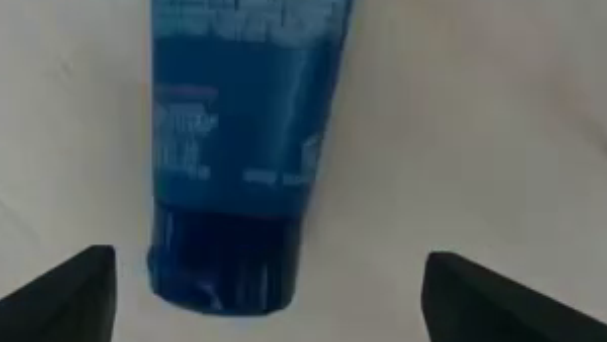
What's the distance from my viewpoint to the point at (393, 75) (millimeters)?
Depth: 132 mm.
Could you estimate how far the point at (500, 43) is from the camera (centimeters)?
Its depth is about 13 cm.
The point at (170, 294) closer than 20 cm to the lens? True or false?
true
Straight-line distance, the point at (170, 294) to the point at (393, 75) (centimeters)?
About 6 cm, straight-line.
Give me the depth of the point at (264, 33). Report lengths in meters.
The point at (264, 33) sits about 0.12 m away.
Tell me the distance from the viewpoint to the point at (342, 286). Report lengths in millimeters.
Its depth is about 144 mm.
